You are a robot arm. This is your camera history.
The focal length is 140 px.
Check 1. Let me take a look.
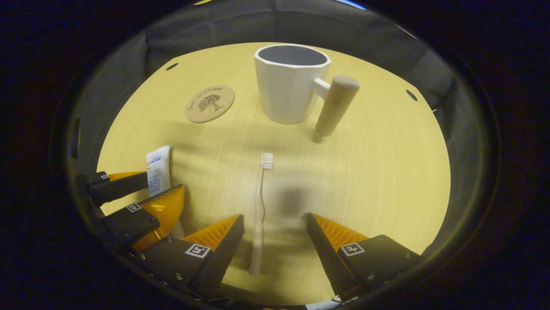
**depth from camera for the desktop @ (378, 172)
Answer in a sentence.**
The range from the camera to the desktop @ (378, 172) is 167 millimetres.

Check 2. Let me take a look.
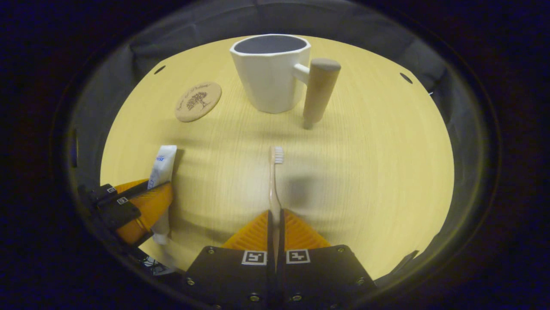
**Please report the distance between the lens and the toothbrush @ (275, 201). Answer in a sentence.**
The estimated depth of the toothbrush @ (275, 201) from the camera is 158 millimetres.

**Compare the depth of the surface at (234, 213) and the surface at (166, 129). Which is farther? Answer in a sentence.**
Between the surface at (166, 129) and the surface at (234, 213), the one that lies farther from the camera is the surface at (166, 129).

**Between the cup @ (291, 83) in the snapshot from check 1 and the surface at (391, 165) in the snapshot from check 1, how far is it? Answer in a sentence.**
The estimated distance from the cup @ (291, 83) in the snapshot from check 1 to the surface at (391, 165) in the snapshot from check 1 is 205 millimetres.

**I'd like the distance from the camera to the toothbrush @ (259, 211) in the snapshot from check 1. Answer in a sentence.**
The depth of the toothbrush @ (259, 211) in the snapshot from check 1 is 157 millimetres.

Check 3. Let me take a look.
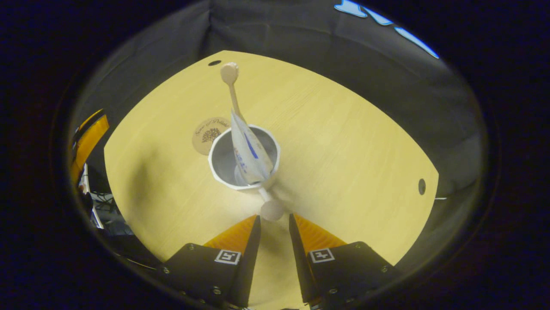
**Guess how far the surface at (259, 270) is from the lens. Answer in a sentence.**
In camera coordinates, the surface at (259, 270) has a depth of 182 millimetres.

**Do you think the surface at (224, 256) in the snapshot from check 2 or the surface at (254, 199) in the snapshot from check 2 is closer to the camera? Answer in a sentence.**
In the depth comparison of the surface at (224, 256) in the snapshot from check 2 and the surface at (254, 199) in the snapshot from check 2, the closer one is the surface at (224, 256) in the snapshot from check 2.

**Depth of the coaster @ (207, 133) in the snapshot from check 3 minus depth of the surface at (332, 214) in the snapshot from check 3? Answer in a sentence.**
Depth-wise, the coaster @ (207, 133) in the snapshot from check 3 exceeds the surface at (332, 214) in the snapshot from check 3 by 40 millimetres.

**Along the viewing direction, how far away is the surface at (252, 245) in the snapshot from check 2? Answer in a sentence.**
The picture puts the surface at (252, 245) in the snapshot from check 2 at a depth of 88 millimetres.

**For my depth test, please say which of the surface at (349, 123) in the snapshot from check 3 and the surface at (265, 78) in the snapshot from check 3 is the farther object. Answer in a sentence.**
Measured from the camera, the farther of the surface at (349, 123) in the snapshot from check 3 and the surface at (265, 78) in the snapshot from check 3 is the surface at (265, 78) in the snapshot from check 3.

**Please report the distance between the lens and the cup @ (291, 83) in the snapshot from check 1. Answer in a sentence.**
The depth at the cup @ (291, 83) in the snapshot from check 1 is 113 millimetres.

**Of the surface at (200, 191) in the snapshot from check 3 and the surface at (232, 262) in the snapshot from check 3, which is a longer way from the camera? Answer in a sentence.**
Between the surface at (232, 262) in the snapshot from check 3 and the surface at (200, 191) in the snapshot from check 3, the one that lies farther from the camera is the surface at (200, 191) in the snapshot from check 3.

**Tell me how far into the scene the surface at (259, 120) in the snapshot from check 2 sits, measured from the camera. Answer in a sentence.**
The distance between the lens and the surface at (259, 120) in the snapshot from check 2 is 181 millimetres.

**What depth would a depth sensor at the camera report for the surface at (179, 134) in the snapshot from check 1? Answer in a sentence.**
The surface at (179, 134) in the snapshot from check 1 lies at roughly 190 millimetres from the camera.

